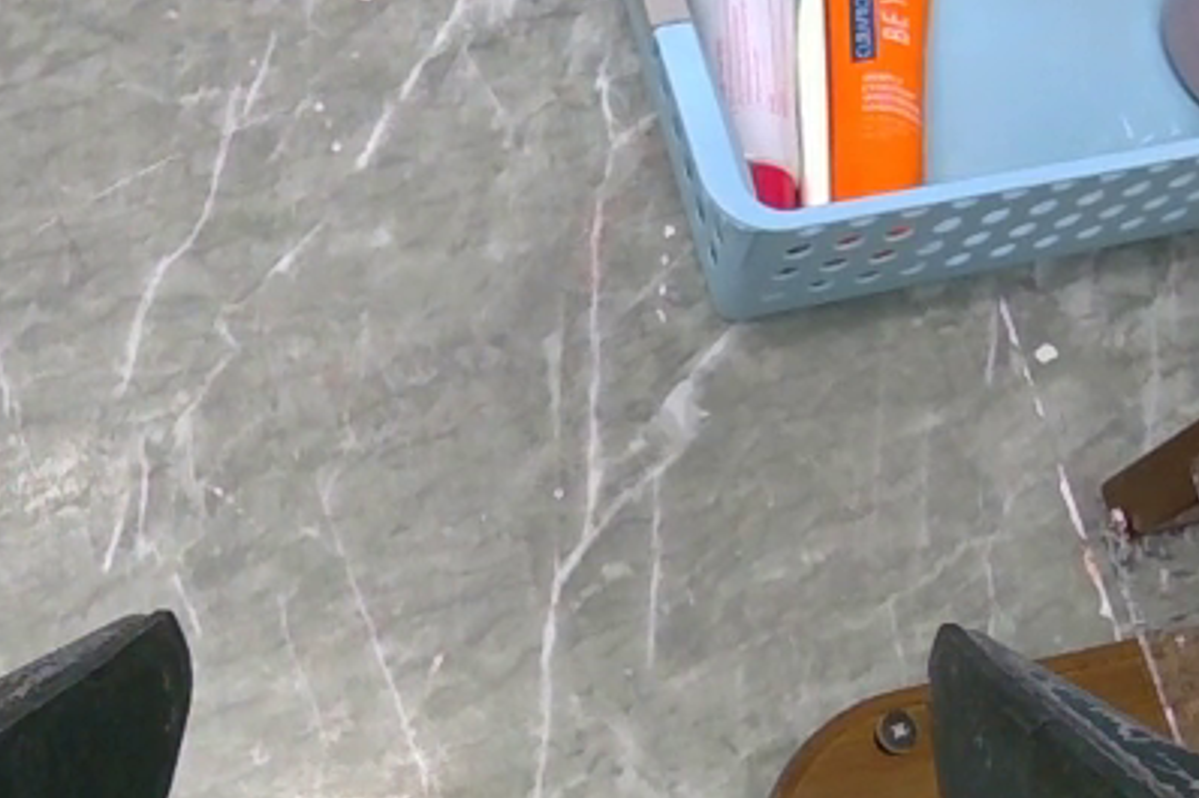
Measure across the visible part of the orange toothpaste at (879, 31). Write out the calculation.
Actual size ≈ 3.2 cm
Endpoints: (830, 34), (927, 30)
Size in pixels = sqrt((927 - 830)^2 + (34 - 30)^2) = 97 px
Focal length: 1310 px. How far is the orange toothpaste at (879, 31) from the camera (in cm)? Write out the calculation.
Distance = focal length * actual size / size in pixels = 1310 * 3.2 / 97 = 43.2 cm
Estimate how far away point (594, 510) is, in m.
0.396
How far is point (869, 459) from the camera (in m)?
0.407
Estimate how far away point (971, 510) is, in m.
0.404
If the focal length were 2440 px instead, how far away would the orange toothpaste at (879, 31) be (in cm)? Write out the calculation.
Distance = focal length * actual size / size in pixels = 2440 * 3.2 / 97 = 80.5 cm
